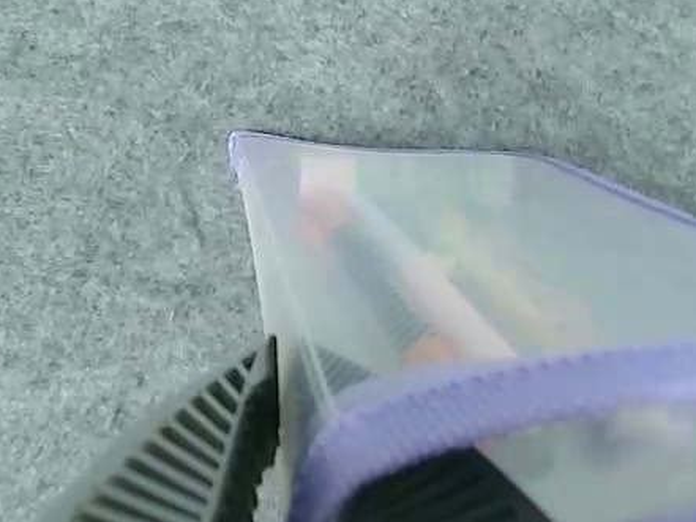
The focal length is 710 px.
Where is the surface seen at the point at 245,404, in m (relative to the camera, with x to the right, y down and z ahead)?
(-0.017, 0.023, 0.117)

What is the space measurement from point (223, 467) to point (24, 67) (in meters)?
0.225

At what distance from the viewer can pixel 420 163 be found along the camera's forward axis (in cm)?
28.0

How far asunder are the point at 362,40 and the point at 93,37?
0.351 feet

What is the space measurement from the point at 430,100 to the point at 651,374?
214mm

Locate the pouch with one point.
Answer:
[515, 278]

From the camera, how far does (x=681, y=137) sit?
1.048 ft

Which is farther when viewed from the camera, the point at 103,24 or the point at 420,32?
the point at 420,32

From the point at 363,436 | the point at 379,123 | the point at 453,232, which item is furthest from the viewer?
the point at 379,123

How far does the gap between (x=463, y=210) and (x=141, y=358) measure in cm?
13.3

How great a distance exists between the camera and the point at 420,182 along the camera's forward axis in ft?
0.882

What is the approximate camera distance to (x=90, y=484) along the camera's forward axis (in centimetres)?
9.4

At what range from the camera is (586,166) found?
309mm

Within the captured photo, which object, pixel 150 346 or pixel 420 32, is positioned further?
pixel 420 32

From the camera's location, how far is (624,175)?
312mm

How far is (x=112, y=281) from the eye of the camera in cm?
26.9

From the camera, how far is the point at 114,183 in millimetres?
272

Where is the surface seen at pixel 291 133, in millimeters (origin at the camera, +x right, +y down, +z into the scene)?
(-23, -52, 287)
